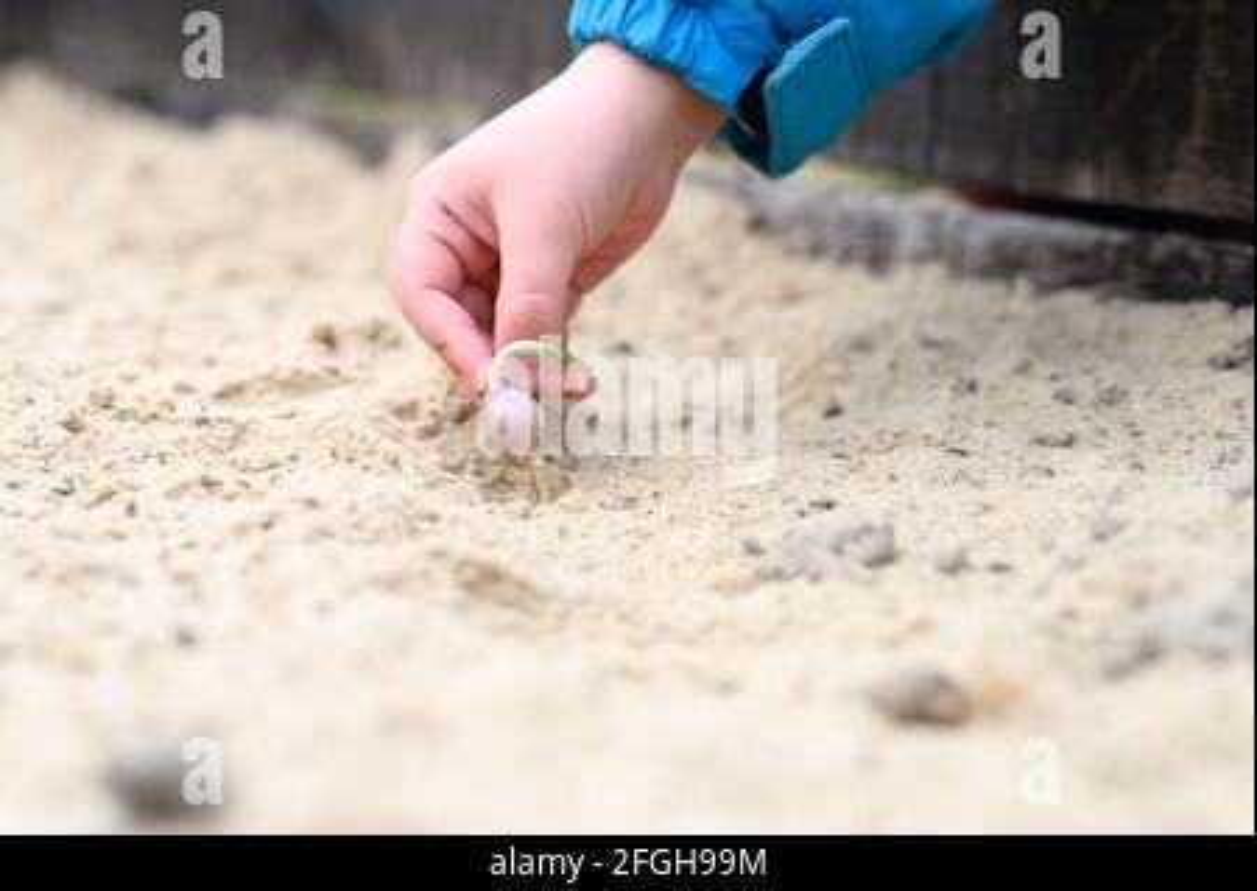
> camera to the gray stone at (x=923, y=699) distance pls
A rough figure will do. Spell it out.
Forty-six centimetres.
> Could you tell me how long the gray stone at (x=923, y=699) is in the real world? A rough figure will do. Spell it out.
Two centimetres.
